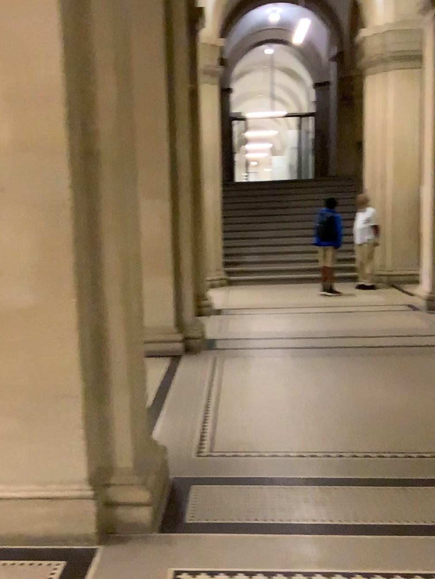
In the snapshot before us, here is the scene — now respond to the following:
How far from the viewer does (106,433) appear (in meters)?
3.38

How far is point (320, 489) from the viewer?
12.4 ft

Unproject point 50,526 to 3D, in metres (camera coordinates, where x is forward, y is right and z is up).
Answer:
(3.22, -0.78, -1.10)

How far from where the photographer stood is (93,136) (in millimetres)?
3175

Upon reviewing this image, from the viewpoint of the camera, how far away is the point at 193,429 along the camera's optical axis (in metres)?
4.80

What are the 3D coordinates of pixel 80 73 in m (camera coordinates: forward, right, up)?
(3.13, -0.60, 0.95)

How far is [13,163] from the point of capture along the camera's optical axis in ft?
10.0

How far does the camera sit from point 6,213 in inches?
121

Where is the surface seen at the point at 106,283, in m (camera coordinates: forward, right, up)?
(3.28, -0.52, 0.03)

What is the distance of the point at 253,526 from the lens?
3.36 meters

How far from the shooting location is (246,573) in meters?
2.92

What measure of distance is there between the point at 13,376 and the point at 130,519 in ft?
2.87

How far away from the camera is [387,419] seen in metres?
4.88

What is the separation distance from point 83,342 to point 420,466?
212cm

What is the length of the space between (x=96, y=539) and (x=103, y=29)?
2.31 meters

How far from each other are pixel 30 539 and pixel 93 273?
4.16ft
